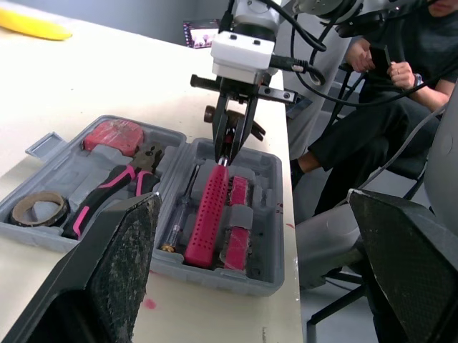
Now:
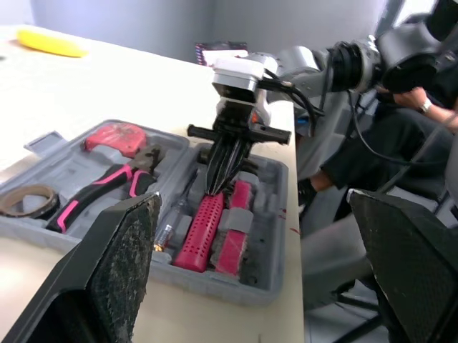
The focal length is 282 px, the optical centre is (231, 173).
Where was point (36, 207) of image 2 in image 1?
[49, 215]
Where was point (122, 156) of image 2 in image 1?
[122, 155]
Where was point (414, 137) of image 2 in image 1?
[399, 120]
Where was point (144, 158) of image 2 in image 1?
[145, 157]
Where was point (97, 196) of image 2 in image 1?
[104, 199]
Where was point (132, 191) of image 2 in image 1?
[138, 193]
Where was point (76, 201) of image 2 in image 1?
[88, 207]
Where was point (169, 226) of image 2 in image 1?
[177, 226]
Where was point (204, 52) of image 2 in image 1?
[192, 31]
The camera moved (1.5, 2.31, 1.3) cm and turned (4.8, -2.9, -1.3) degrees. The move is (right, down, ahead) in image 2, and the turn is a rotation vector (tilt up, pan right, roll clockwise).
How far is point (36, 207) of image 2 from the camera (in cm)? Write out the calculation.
Match in image 1: (49, 215)
Lens distortion: small
Corrected for the turn = (49, 215) rotated by (-4.8, 2.9, 1.3) degrees = (65, 234)
Disparity in x = 65 − 36 = 29 px
Pixels from centre = 65 − 231 = -166 px
Depth = (focal length × move right − pixels from centre × move ahead) ÷ disparity = (282 × 1.5 − (-166) × 1.3) ÷ 29 = (423 − (-215.8)) ÷ 29 = 638.8 ÷ 29 = 22.0 cm
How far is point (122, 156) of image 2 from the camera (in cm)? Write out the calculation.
Match in image 1: (122, 155)
Lens distortion: small
Corrected for the turn = (122, 155) rotated by (-4.8, 2.9, 1.3) degrees = (138, 177)
Disparity in y = 177 − 156 = 21 px
Pixels from centre = 177 − 173 = 4 px
Depth = (focal length × move down − pixels from centre × move ahead) ÷ disparity = (282 × 2.31 − 4 × 1.3) ÷ 21 = (651.42 − 5.2) ÷ 21 = 646.22 ÷ 21 = 30.8 cm
